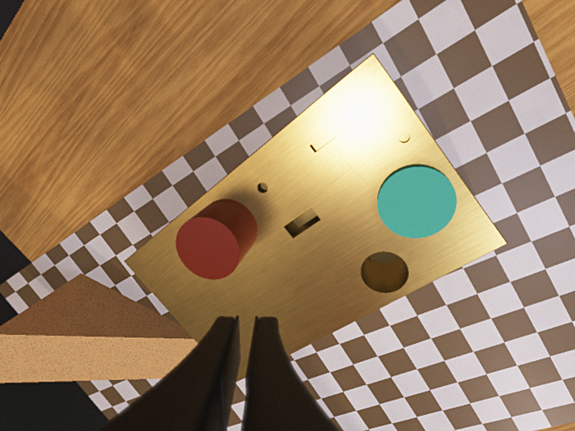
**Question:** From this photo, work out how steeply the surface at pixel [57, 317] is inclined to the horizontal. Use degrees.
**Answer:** 90°

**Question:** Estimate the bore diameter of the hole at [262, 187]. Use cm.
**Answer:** 0.6 centimetres

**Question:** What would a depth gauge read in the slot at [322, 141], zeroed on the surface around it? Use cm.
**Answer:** 0.6 centimetres

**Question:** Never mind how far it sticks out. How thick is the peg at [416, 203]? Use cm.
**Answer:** 3.9 centimetres

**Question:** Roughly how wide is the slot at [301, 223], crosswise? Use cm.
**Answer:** 0.9 centimetres

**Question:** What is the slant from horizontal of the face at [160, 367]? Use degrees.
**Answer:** 34°

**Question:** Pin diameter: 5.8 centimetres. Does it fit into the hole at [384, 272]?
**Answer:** No

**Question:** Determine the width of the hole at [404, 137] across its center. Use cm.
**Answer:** 0.6 centimetres

